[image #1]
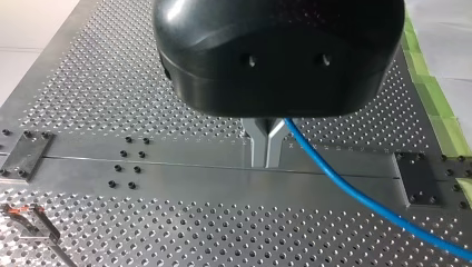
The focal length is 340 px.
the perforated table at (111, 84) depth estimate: 26 inches
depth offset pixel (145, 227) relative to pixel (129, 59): -10 inches
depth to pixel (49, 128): 23 inches
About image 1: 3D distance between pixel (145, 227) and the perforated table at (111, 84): 13 inches
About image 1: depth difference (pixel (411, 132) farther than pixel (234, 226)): 5 inches
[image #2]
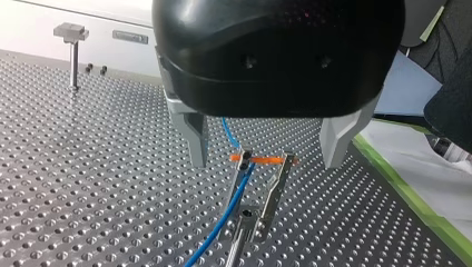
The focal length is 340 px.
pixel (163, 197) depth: 16 inches
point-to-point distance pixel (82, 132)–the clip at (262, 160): 15 inches
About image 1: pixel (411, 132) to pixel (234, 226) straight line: 14 inches
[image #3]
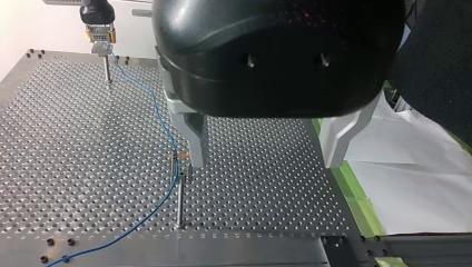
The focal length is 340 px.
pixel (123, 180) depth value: 26 inches
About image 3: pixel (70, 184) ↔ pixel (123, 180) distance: 4 inches
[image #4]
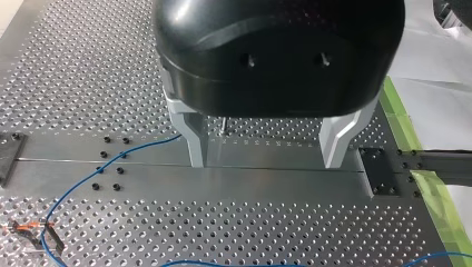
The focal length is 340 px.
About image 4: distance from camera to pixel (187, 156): 23 inches
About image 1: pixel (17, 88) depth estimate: 26 inches
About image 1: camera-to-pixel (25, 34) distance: 69 inches
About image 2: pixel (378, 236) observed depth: 17 inches
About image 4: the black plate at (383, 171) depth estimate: 24 inches
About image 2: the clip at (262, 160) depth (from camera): 7 inches
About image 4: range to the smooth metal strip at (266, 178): 22 inches
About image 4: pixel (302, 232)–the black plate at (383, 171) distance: 8 inches
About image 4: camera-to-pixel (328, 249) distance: 20 inches
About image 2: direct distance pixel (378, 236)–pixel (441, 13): 44 inches
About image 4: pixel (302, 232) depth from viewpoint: 20 inches
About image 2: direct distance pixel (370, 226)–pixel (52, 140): 17 inches
